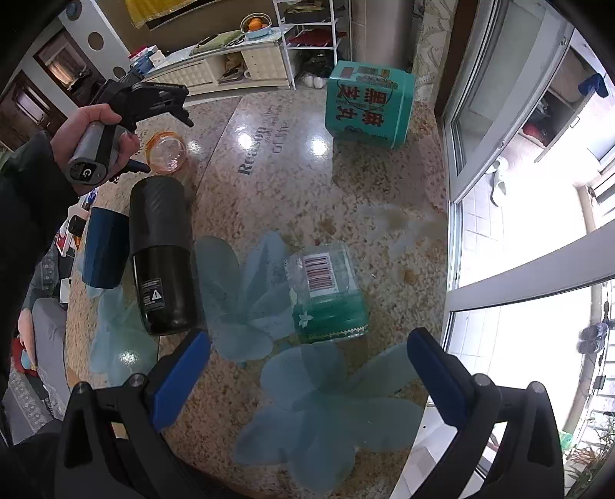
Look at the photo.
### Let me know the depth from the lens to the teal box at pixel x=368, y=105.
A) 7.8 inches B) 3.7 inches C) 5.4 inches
A) 7.8 inches

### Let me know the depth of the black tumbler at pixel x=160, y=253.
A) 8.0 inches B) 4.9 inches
A) 8.0 inches

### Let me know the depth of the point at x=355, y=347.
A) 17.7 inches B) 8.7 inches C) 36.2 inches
B) 8.7 inches

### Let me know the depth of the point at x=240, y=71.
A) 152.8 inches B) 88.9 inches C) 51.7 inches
C) 51.7 inches

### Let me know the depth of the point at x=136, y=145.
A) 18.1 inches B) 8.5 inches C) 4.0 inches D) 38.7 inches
B) 8.5 inches

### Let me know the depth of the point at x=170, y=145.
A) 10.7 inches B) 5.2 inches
A) 10.7 inches

